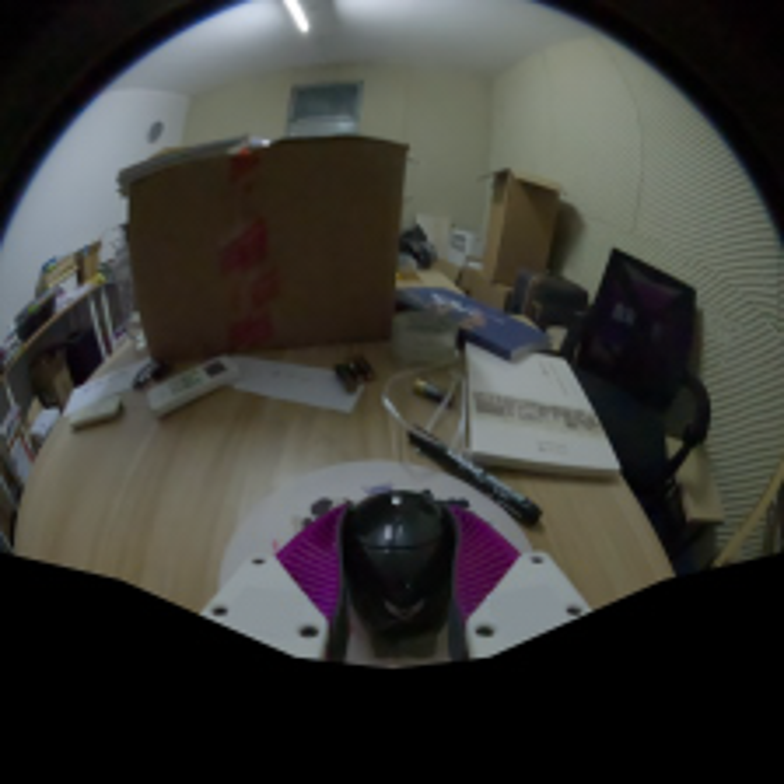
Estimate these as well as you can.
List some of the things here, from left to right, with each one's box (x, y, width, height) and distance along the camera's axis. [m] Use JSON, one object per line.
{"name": "large brown cardboard box", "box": [130, 136, 276, 224], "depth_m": 0.353}
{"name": "small black object", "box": [133, 360, 35, 28], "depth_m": 0.354}
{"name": "white remote control", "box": [147, 357, 91, 59], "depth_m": 0.351}
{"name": "white paper sheet", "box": [234, 357, 130, 56], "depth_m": 0.367}
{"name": "small black object", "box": [336, 364, 21, 28], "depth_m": 0.377}
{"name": "small black object", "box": [350, 357, 24, 25], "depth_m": 0.393}
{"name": "white cable", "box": [382, 360, 84, 84], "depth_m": 0.318}
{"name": "clear plastic container", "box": [392, 312, 66, 52], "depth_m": 0.405}
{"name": "blue book", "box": [396, 287, 154, 73], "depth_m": 0.455}
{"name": "white paperback book", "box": [466, 343, 154, 133], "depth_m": 0.324}
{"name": "large brown cardboard box", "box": [483, 168, 77, 119], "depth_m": 1.602}

